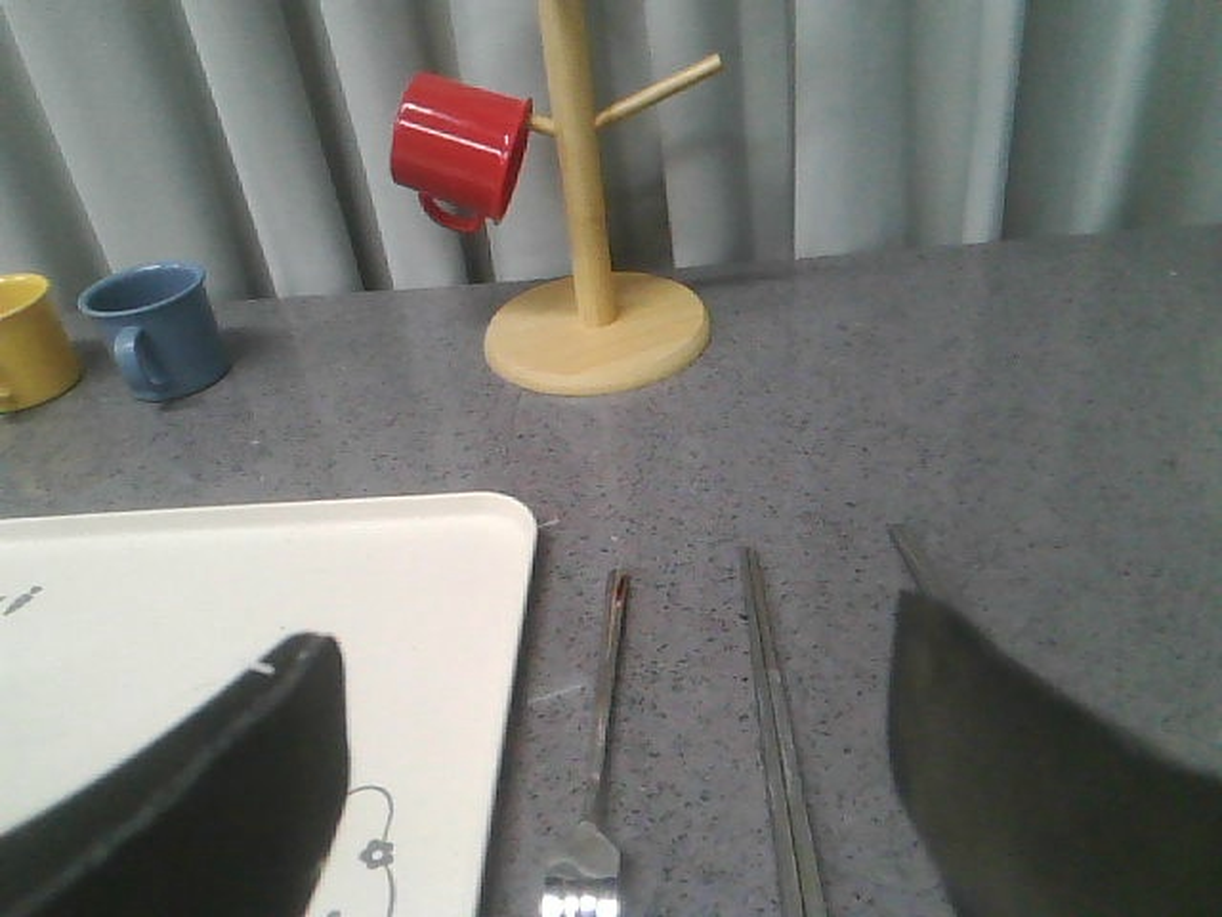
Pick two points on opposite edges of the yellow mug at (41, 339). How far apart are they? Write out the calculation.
Real span ≈ 8.3 cm
Opposite edges: (41, 276), (41, 402)
Span in pixels = 402 − 276 = 126 px
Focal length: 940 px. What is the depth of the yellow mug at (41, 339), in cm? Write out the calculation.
Distance from the camera = focal length × real span ÷ span in pixels = 940 × 8.3 ÷ 126 = 61.9 cm
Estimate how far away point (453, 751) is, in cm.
36.1
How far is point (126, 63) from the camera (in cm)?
64.5
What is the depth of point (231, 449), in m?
0.553
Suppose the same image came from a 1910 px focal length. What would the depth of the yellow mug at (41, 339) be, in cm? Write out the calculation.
Distance from the camera = focal length × real span ÷ span in pixels = 1910 × 8.3 ÷ 126 = 125.8 cm
